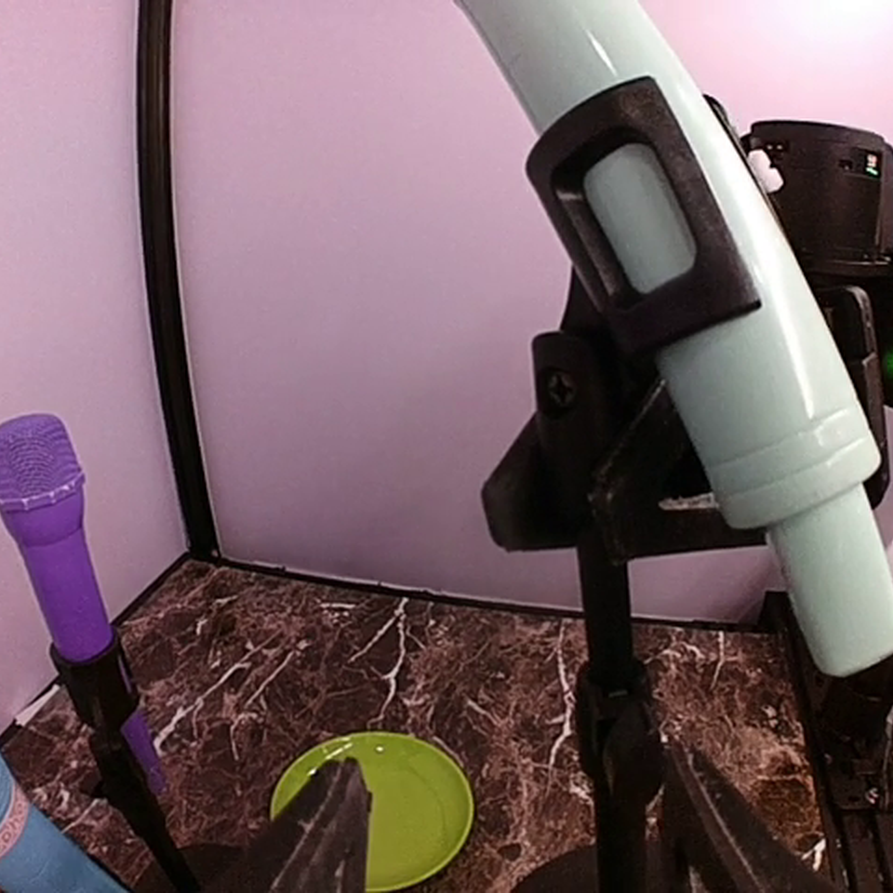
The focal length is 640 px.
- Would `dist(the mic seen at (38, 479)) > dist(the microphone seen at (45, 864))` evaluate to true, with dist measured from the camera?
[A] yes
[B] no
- A
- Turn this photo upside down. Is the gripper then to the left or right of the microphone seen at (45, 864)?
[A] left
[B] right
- A
